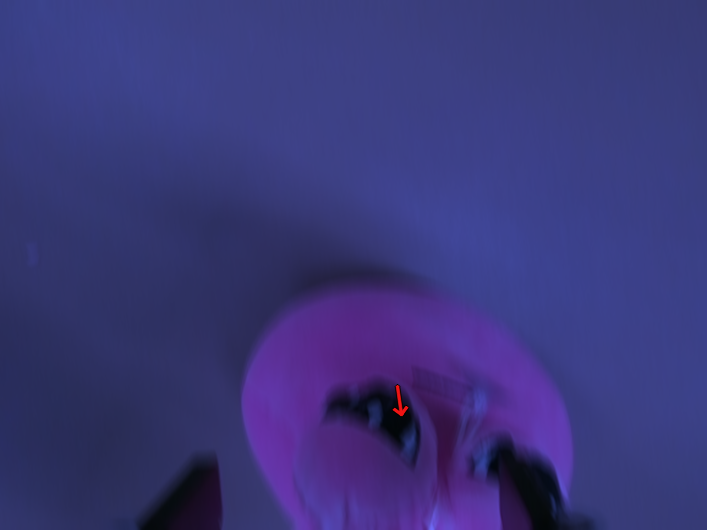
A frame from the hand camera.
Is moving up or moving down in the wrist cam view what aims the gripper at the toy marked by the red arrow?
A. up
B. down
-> A
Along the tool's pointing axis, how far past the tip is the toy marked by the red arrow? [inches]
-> 0.4 inches
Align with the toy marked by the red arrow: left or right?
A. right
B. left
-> A
